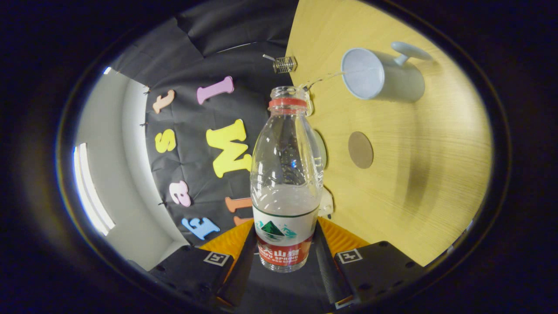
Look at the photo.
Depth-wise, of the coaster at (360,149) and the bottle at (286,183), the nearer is the bottle.
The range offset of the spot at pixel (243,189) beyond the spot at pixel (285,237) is 0.790 m.
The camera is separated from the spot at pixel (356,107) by 0.307 m.
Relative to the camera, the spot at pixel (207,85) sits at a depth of 0.785 m.
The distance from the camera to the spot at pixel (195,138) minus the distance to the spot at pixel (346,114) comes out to 0.492 m.
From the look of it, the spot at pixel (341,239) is 0.091 m from the camera.
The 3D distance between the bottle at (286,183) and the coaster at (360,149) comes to 0.324 m.
